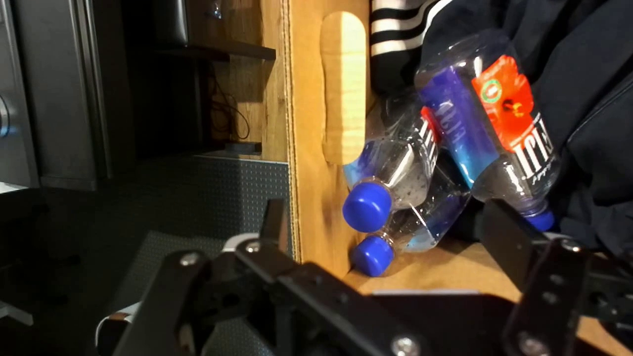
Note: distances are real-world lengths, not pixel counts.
Tell me the distance between point (171, 224) and point (324, 251). Reply in plain English.
The distance of point (171, 224) from point (324, 251) is about 175cm.
Could you estimate how far point (259, 150) is from the camera? Reply in plain English.
Seen from the camera, point (259, 150) lies at a depth of 156cm.
dist point (513, 91) to point (15, 184)? Reply in plain English.
The segment joining point (513, 91) and point (15, 184) has a length of 119cm.
Q: distance between point (545, 270) and point (77, 212)? Reply in plain English.
Point (77, 212) lies at a distance from point (545, 270) of about 249cm.
Quick one: depth of point (324, 251)? Reply in plain English.
The distance from the camera to point (324, 251) is 26cm.
How far away does point (77, 212) sit from the point where this was shot? Reply in plain English.
In this image, the depth of point (77, 212) is roughly 211cm.
Which one is closer up, point (513, 91) or point (15, 184)? Reply in plain English.
Of point (513, 91) and point (15, 184), the lower depth value goes to point (513, 91).
how much farther is point (171, 224) compared to point (545, 270)
Reply in plain English.
Subtracting the depth of point (545, 270) from that of point (171, 224) gives 174cm.
